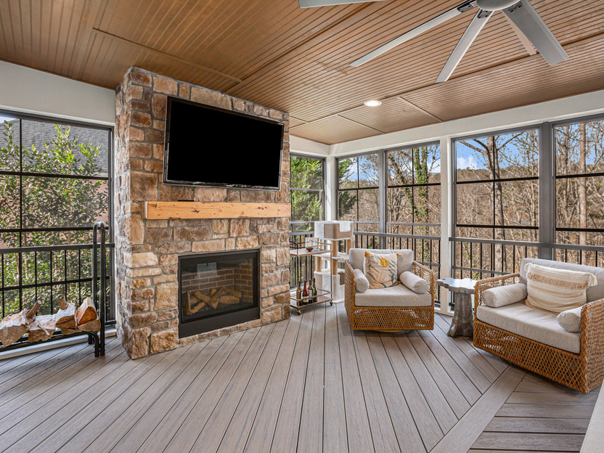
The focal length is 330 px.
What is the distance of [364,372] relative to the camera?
267cm

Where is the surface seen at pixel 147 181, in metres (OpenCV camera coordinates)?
(-1.35, -0.39, 2.91)

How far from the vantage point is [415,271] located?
393 cm

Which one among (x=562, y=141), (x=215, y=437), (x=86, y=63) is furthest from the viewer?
(x=562, y=141)

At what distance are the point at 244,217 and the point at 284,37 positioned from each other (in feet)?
5.95

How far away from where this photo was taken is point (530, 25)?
1584 mm

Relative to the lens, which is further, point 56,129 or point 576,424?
point 56,129

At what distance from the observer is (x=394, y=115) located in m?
3.93

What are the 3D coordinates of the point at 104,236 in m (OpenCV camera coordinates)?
(-1.82, 0.09, 3.09)

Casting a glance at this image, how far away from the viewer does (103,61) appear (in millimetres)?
2659

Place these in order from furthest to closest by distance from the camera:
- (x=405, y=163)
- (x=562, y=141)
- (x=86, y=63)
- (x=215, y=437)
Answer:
(x=405, y=163)
(x=562, y=141)
(x=86, y=63)
(x=215, y=437)

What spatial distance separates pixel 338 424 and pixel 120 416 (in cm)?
137

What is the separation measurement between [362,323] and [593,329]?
1850 mm

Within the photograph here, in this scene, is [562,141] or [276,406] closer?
[276,406]

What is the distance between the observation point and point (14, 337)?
2.58 m

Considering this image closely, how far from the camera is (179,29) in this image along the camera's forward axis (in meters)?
2.16

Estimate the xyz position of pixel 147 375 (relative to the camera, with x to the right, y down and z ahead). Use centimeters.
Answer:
(-121, 117, 261)

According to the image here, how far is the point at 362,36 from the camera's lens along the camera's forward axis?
2242mm

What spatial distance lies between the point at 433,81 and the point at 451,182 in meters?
1.64

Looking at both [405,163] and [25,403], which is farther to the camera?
[405,163]

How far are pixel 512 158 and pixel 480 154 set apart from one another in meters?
0.36

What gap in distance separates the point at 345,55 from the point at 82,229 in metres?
2.91

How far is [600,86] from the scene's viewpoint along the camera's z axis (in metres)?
3.01
